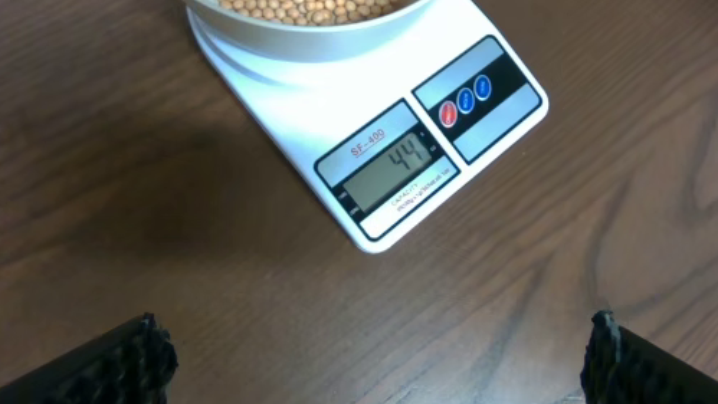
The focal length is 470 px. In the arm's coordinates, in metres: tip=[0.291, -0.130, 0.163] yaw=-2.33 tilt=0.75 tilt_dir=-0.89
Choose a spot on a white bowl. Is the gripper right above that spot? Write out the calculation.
White bowl: at (335, 40)
Spot straight below the gripper: (342, 330)
Offset right in the image ≈ -0.011 m
Offset up in the image ≈ 0.121 m
Image right, in the arm's axes = (cos(yaw), sin(yaw)) = (cos(-2.33), sin(-2.33)) = (-0.688, -0.725)
Image up, in the arm's axes = (-sin(yaw), cos(yaw)) = (0.725, -0.688)
Move = offset right × image right + offset up × image up = -0.011 × (-0.688, -0.725) + 0.121 × (0.725, -0.688) = (0.095, -0.075) m
Goal = tip + move = (0.291, -0.130) + (0.095, -0.075) = (0.386, -0.205) m
Distance to move = √(0.095² + (-0.075)²) = 0.121 m
Lined up (within 0.02 m)? 0.121 ≥ 0.02, so no
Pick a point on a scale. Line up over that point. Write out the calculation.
Scale: at (389, 121)
Spot straight below the gripper: (342, 330)
Offset right in the image ≈ 0.022 m
Offset up in the image ≈ 0.116 m
Image right, in the arm's axes = (cos(yaw), sin(yaw)) = (cos(-2.33), sin(-2.33)) = (-0.688, -0.725)
Image up, in the arm's axes = (-sin(yaw), cos(yaw)) = (0.725, -0.688)
Move = offset right × image right + offset up × image up = 0.022 × (-0.688, -0.725) + 0.116 × (0.725, -0.688) = (0.069, -0.096) m
Goal = tip + move = (0.291, -0.130) + (0.069, -0.096) = (0.360, -0.226) m
Distance to move = √(0.069² + (-0.096)²) = 0.118 m
Lined up before moving (within 0.02 m)? 0.118 ≥ 0.02, so no
